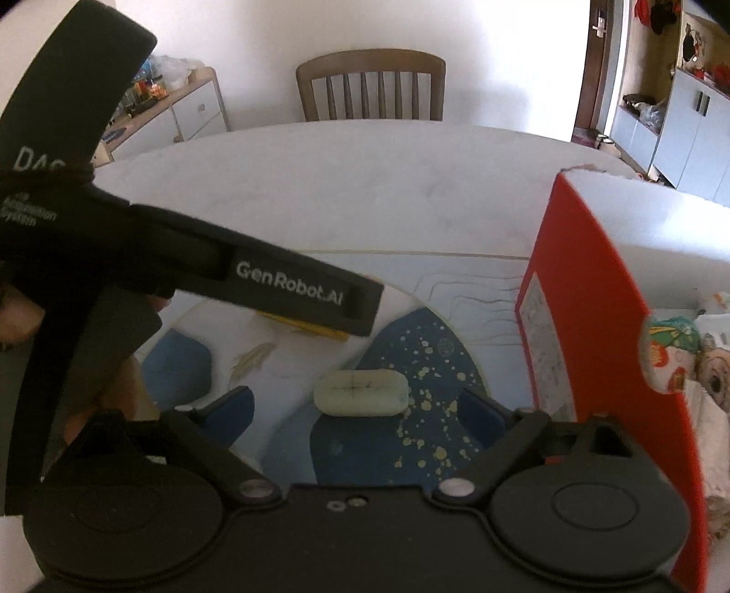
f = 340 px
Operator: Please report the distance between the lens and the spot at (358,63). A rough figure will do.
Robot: Roughly 83 centimeters
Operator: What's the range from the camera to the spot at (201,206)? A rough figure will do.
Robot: Roughly 35 centimeters
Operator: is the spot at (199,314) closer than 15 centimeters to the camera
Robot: Nope
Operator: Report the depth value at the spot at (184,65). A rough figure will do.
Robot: Roughly 79 centimeters
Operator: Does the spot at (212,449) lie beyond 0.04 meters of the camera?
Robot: Yep
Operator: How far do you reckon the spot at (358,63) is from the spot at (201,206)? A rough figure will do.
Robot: Roughly 81 centimeters
